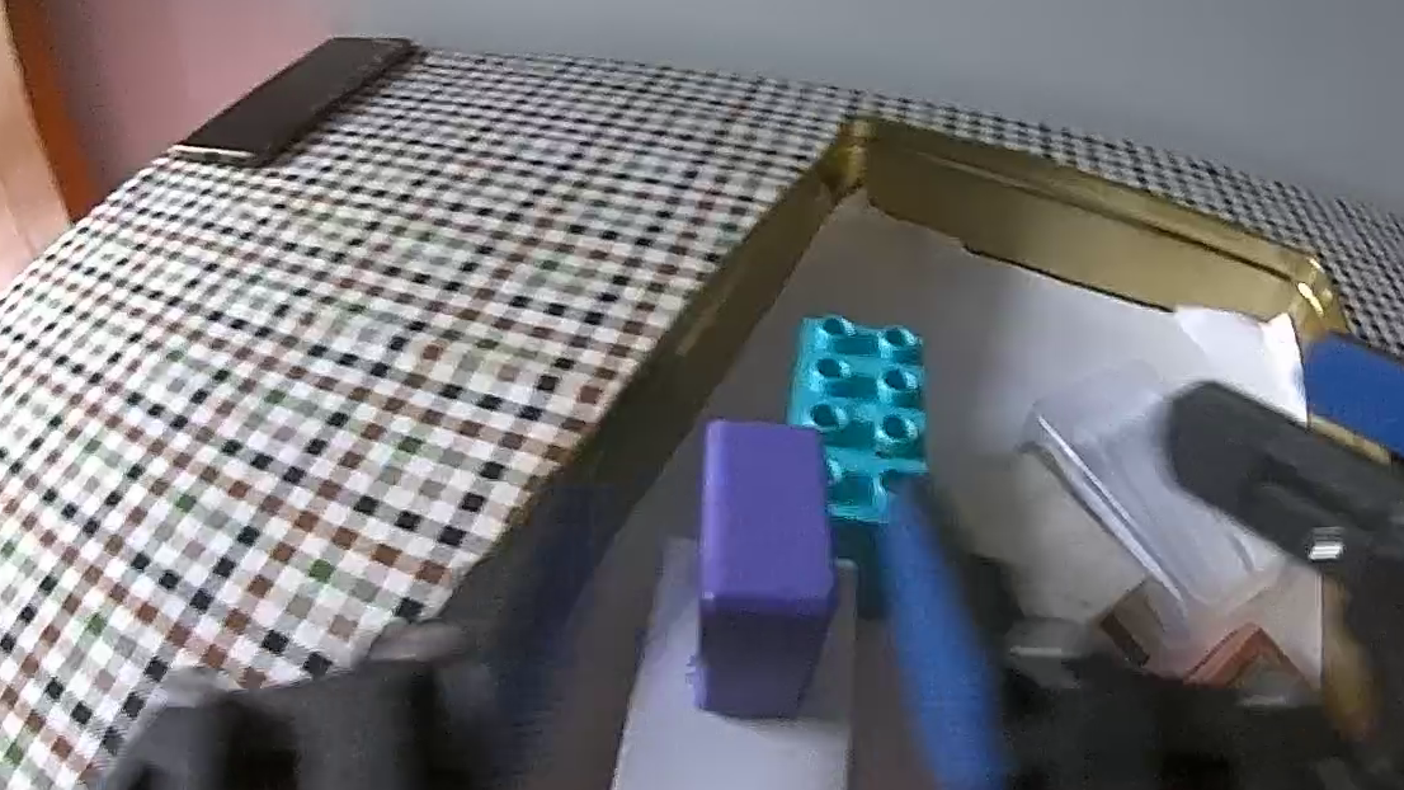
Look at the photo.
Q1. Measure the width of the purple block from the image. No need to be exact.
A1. 2 cm

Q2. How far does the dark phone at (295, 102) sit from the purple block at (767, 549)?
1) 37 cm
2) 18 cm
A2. 1)

